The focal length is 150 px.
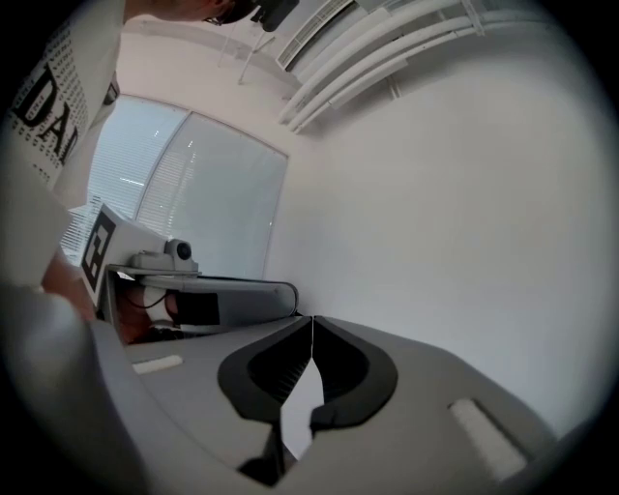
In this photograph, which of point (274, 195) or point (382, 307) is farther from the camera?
point (274, 195)

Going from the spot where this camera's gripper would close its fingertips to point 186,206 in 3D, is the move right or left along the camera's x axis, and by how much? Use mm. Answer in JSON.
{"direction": "left", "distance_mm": 985}

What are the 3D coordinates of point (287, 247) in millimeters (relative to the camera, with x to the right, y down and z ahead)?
(-239, 13, 1464)

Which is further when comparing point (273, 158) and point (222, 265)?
point (273, 158)

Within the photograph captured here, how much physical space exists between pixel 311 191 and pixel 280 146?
2.128 ft

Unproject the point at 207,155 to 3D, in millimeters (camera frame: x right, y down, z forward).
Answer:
(-917, -802, 1008)

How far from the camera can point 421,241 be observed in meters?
0.66

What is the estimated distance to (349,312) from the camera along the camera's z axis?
912 mm

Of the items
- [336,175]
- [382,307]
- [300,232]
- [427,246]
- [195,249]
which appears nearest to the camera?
[427,246]

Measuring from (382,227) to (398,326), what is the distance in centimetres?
58.1

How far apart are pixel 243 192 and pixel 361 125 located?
51.82 inches

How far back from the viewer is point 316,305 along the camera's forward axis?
3.827 feet

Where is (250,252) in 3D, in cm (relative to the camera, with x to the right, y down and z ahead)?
(-54.6, 6.4, 126.5)

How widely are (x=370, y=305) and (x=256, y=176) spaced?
4.779 ft

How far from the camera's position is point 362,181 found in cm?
104.8

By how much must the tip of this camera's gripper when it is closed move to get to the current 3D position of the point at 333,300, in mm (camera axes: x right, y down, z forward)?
(170, 354, 940)

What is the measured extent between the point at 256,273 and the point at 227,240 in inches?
15.49

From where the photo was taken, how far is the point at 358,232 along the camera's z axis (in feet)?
3.27

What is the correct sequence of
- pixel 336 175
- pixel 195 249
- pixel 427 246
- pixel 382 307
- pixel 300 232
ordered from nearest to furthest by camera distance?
pixel 427 246 → pixel 382 307 → pixel 195 249 → pixel 336 175 → pixel 300 232

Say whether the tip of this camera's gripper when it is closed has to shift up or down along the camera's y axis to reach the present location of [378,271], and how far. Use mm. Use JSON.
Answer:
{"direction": "down", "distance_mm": 100}

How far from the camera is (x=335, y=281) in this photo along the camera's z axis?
1.07 meters

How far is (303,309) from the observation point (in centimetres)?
128.9

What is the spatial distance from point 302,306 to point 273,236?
2.394 feet

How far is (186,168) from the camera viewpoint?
2.978ft

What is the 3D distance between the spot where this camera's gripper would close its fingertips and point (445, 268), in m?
0.78

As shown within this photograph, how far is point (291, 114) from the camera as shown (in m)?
1.35

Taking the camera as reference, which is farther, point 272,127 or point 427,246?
point 272,127
